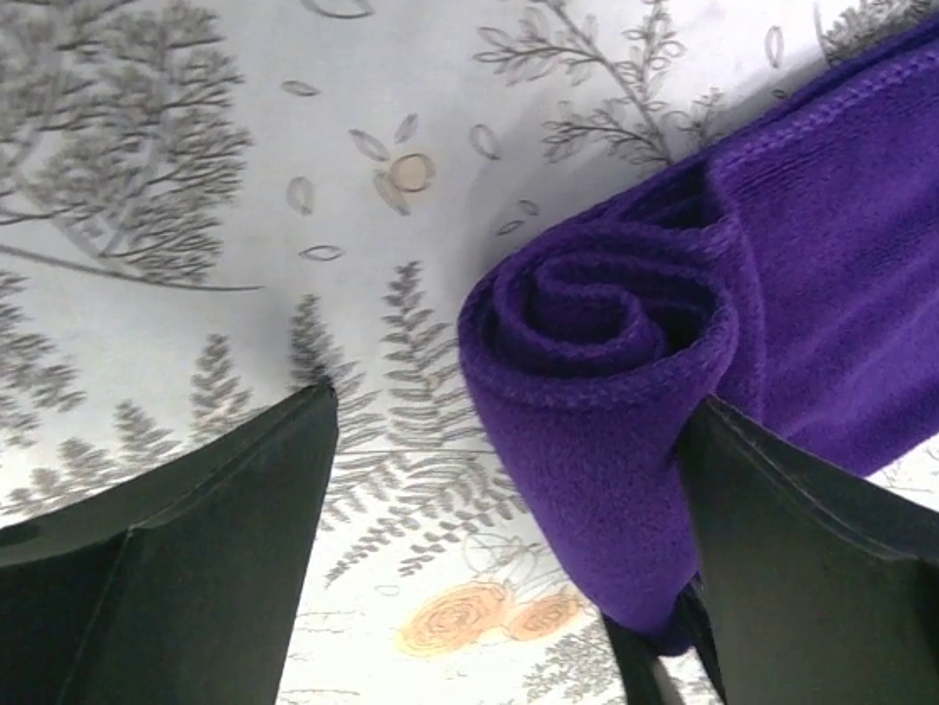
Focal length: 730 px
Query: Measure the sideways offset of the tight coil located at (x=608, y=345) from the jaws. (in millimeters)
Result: 19mm to the right
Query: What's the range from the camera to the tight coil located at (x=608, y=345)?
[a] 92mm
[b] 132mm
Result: b
